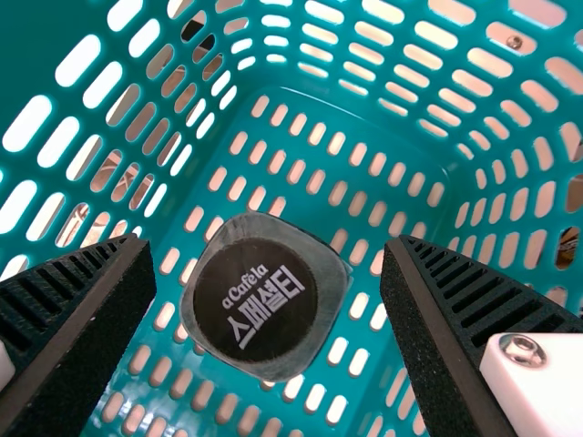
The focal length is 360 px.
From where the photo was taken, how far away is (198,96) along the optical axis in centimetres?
24.0

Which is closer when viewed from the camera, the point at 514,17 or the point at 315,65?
the point at 514,17

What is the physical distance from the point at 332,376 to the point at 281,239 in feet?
0.547

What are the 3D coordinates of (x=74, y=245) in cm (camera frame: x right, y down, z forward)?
(-12.1, 1.8, 19.6)

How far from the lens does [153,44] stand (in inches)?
7.27

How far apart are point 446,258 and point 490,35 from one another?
0.494 feet

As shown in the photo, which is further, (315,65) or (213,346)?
(315,65)

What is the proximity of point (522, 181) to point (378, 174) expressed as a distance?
0.105 m

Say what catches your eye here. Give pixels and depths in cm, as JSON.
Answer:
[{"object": "black-capped bottle", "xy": [260, 304], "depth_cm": 10.9}]

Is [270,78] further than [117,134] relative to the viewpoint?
Yes

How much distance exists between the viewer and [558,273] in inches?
6.27

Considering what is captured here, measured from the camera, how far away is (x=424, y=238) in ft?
0.937

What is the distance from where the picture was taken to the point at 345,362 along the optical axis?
0.266 meters

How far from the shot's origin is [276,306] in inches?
4.28

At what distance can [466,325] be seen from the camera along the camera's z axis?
8.1cm

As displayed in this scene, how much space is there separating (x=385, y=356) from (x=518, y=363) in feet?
0.722

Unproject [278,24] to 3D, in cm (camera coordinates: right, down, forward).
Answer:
(-0.9, -13.0, 24.2)

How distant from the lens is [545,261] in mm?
171
